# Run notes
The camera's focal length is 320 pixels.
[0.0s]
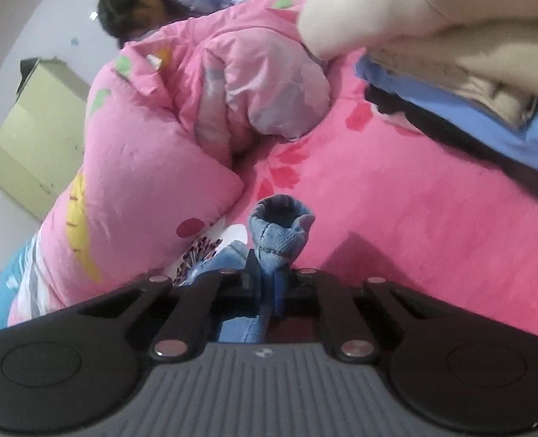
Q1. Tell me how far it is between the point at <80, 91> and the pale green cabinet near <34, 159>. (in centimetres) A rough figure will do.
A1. About 61cm.

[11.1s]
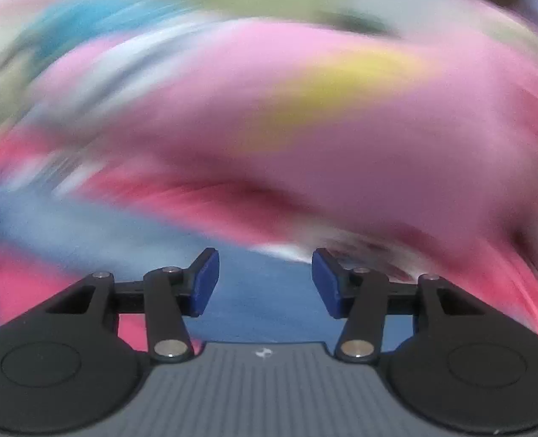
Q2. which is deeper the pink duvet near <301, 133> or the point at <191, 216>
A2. The point at <191, 216>.

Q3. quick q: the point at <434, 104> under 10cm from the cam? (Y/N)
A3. N.

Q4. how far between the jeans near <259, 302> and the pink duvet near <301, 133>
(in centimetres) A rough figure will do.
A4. About 17cm.

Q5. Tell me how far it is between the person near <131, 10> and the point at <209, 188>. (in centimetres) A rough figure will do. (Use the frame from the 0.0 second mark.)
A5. About 61cm.

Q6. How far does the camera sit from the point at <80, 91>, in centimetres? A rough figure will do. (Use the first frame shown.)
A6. About 189cm.

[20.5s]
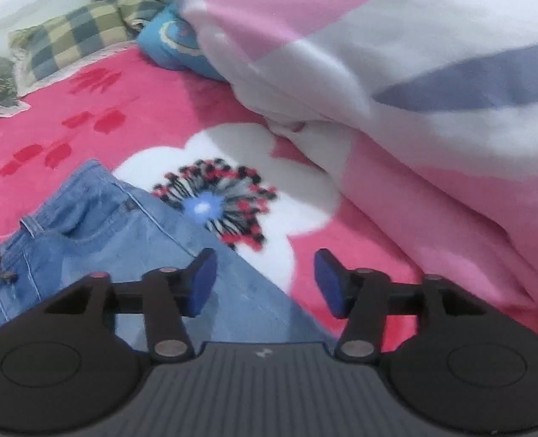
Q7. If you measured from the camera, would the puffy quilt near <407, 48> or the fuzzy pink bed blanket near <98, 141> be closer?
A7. The puffy quilt.

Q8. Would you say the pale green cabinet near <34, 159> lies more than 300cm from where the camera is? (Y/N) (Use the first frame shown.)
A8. N.

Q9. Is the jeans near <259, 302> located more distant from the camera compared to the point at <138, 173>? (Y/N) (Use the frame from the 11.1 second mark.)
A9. N.

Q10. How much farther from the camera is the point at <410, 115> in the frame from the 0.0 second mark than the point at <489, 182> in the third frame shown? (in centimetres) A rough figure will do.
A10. 8cm.

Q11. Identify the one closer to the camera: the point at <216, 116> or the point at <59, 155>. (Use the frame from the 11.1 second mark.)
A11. The point at <216, 116>.

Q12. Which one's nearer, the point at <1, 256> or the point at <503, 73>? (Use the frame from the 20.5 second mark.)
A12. The point at <503, 73>.

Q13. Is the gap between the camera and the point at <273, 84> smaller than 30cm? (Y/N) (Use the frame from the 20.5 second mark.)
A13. Y.

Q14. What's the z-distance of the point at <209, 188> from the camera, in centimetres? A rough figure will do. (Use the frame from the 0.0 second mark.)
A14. About 46cm.

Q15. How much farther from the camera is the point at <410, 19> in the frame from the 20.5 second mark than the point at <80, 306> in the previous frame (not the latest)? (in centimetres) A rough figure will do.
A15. 5cm.

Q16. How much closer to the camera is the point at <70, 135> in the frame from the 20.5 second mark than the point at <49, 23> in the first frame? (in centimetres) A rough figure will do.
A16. 142cm.

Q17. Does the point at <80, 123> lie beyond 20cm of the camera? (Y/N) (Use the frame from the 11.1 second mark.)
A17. Y.

